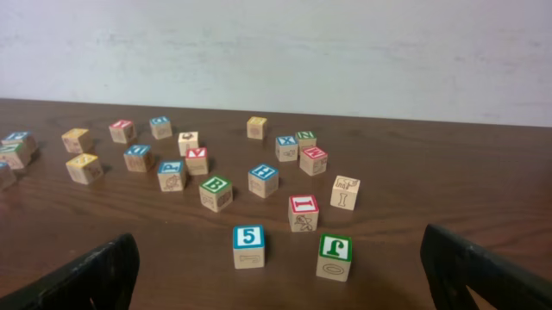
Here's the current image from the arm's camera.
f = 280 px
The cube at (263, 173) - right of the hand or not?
Nope

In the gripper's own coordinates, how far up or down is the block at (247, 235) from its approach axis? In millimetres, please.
Down 117 millimetres

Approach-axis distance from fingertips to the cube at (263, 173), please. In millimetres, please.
253 millimetres

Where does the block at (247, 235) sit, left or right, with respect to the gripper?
Left

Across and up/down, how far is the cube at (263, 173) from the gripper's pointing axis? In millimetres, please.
Left 14 millimetres and down 106 millimetres

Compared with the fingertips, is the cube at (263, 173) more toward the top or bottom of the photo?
Top

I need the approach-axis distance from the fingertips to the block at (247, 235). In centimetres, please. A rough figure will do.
15 centimetres

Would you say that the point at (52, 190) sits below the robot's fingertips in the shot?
Nope

